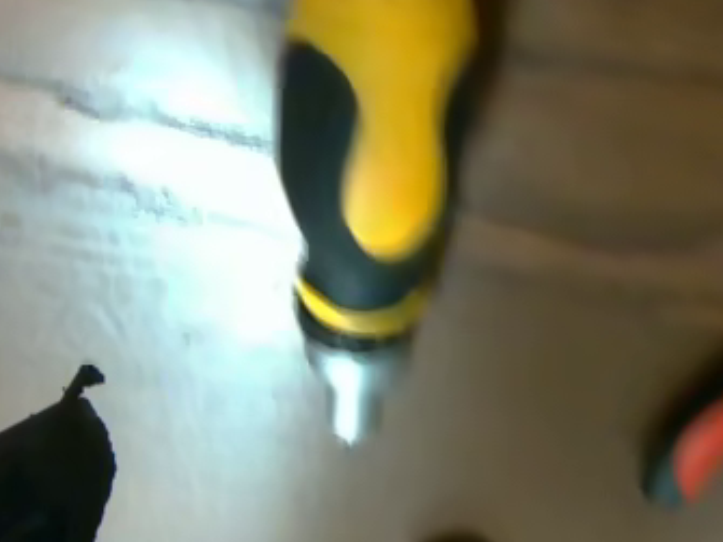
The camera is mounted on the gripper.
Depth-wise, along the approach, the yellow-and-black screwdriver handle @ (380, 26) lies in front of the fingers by one inch.
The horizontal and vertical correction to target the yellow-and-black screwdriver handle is zero inches left and two inches up.
